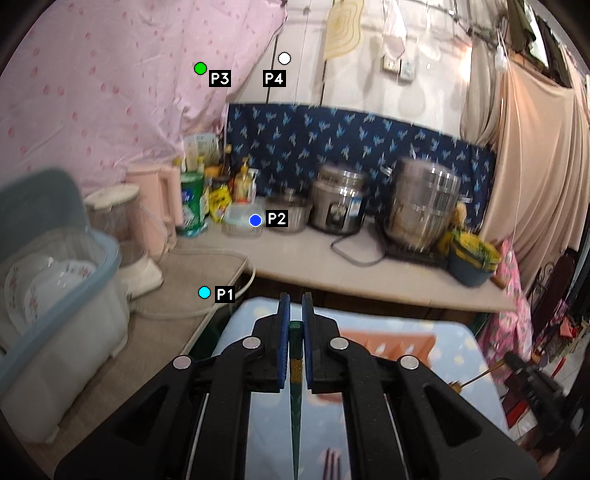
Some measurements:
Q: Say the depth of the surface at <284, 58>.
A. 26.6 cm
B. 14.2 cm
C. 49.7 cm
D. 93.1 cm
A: D
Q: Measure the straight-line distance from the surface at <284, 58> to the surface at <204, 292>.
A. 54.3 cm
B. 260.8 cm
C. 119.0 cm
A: C
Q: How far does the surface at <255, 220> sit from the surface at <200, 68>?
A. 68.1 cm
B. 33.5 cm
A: A
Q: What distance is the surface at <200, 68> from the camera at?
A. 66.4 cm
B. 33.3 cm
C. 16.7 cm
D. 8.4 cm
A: A
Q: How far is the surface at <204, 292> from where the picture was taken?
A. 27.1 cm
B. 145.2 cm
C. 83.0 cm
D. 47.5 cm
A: D
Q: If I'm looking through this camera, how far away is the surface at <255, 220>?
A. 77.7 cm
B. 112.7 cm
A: A
